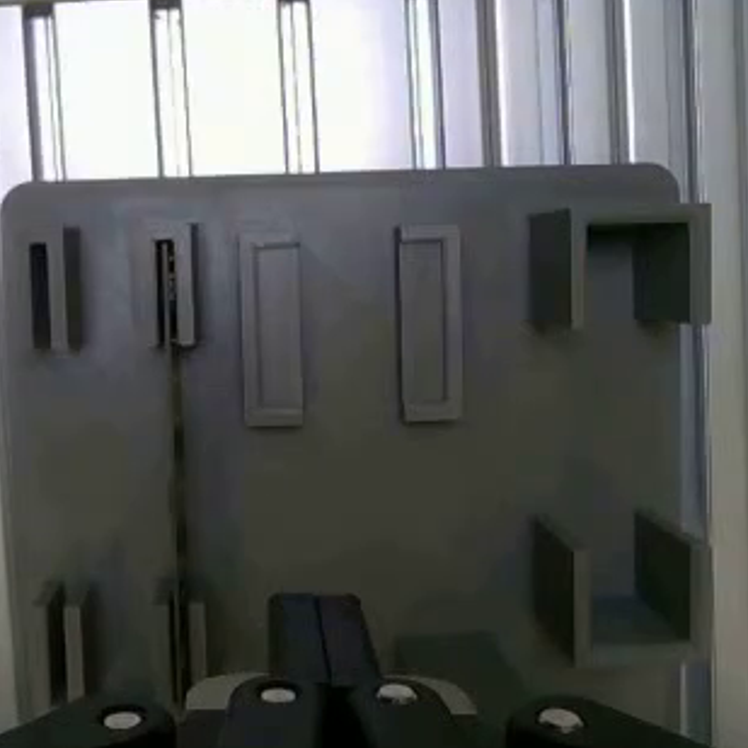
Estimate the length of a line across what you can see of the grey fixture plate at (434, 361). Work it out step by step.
True size ≈ 20.8 cm
Edge pixels: (9, 445), (682, 441)
Size in pixels = √((682 − 9)² + (445 − 441)²) = 673 px
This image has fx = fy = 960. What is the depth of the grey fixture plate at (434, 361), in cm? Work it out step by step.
Distance = focal length × true size ÷ size in pixels = 960 × 20.8 ÷ 673 = 29.7 cm
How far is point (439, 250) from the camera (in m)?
0.28
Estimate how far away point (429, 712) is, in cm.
10.4
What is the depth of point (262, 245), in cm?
27.9
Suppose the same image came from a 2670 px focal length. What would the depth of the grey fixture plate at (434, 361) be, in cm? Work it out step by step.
Distance = focal length × true size ÷ size in pixels = 2670 × 20.8 ÷ 673 = 82.5 cm
